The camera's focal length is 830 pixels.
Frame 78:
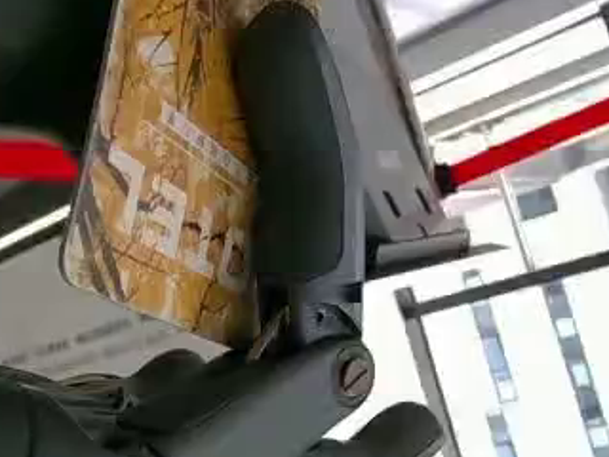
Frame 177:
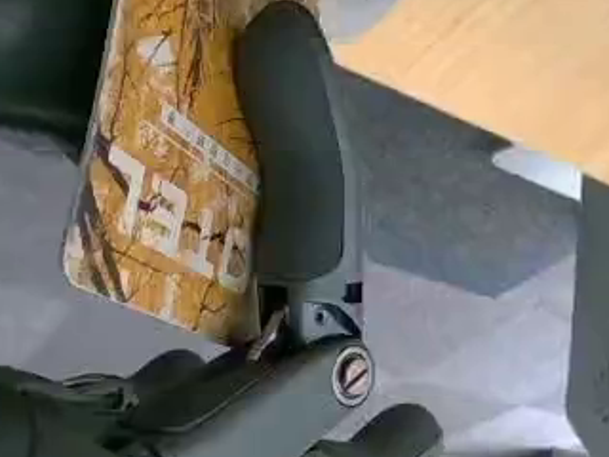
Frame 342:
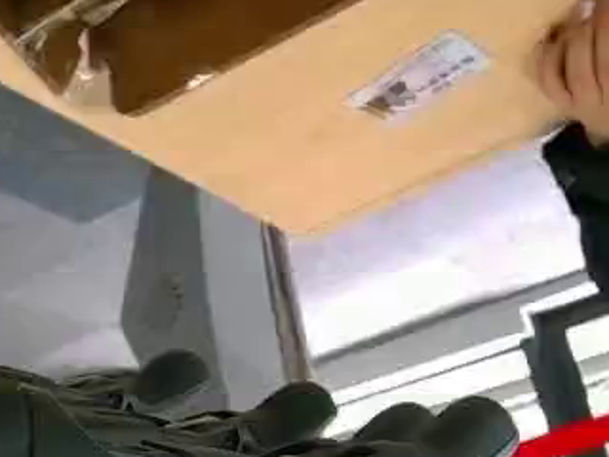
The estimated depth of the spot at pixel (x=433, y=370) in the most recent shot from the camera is 3.72 meters.
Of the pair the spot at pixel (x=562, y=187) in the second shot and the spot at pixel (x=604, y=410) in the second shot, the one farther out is the spot at pixel (x=562, y=187) in the second shot.
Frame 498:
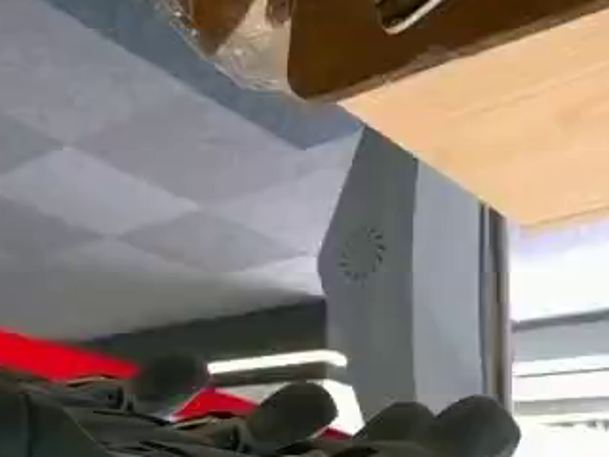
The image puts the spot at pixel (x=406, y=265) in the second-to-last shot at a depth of 3.00 meters.
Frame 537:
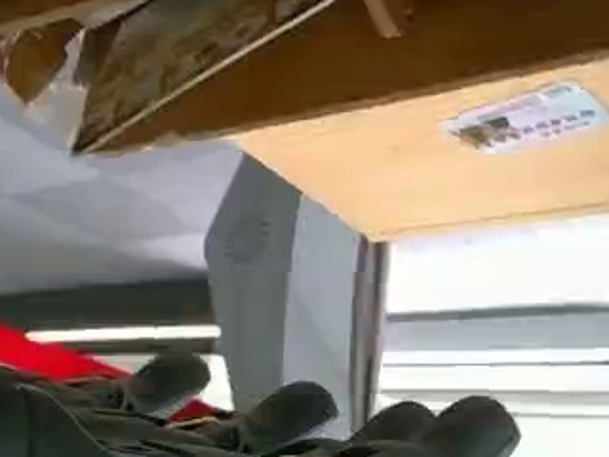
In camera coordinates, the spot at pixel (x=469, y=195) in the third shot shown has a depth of 2.56 meters.
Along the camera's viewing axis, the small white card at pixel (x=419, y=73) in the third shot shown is 0.52 meters out.
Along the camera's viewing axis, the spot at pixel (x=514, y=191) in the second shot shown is 1.70 meters out.
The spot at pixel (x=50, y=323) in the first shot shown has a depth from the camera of 4.15 meters.
